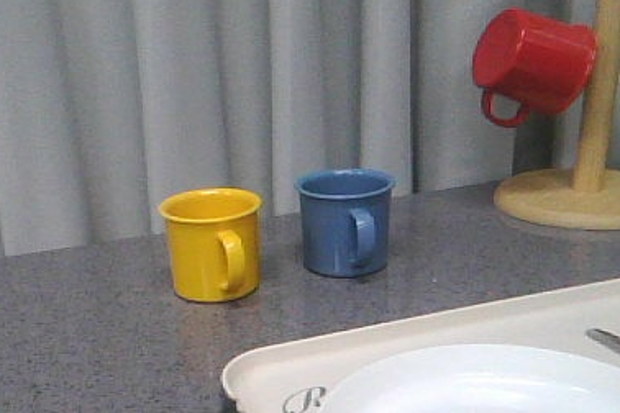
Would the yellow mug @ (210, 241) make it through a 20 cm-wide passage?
Yep.

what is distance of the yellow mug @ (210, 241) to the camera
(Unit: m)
Roughly 0.586 m.

